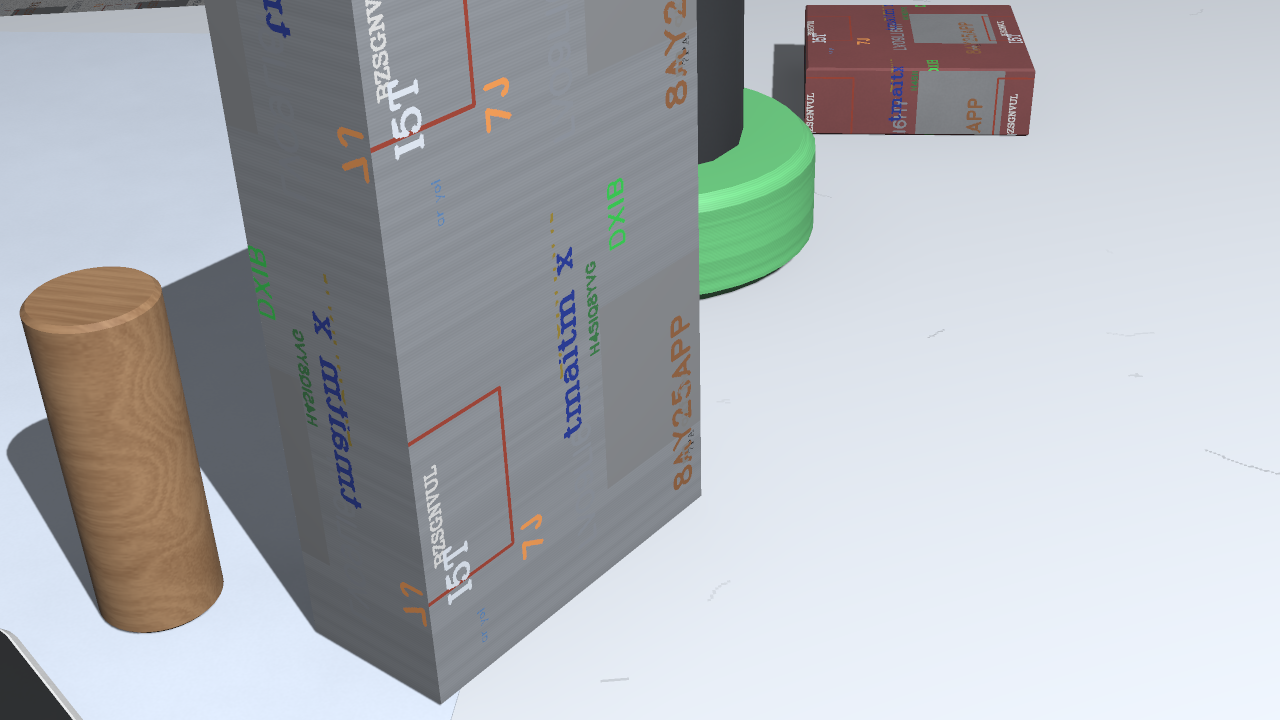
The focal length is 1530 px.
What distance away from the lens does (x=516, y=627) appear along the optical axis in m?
0.33

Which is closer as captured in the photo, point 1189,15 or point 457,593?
point 457,593

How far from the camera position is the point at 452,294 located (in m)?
0.28

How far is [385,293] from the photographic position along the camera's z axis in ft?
0.88

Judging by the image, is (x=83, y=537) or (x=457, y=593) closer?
(x=457, y=593)

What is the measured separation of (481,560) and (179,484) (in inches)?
2.71

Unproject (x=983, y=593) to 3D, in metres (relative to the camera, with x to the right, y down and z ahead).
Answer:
(0.077, 0.052, 0.343)

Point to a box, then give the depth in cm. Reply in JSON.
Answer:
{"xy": [916, 70], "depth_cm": 55.7}

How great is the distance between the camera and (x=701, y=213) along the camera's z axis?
0.45 m

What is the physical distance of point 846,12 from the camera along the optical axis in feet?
2.02

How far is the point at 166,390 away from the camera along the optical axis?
0.32m

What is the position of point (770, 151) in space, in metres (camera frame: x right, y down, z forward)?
(0.040, -0.064, 0.472)

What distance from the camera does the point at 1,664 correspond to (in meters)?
0.32

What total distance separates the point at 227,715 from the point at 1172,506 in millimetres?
223

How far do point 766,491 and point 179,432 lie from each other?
141 mm

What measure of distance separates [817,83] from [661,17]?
0.880 ft

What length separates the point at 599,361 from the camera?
32.3 centimetres

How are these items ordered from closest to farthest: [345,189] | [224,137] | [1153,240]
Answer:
[345,189] → [1153,240] → [224,137]
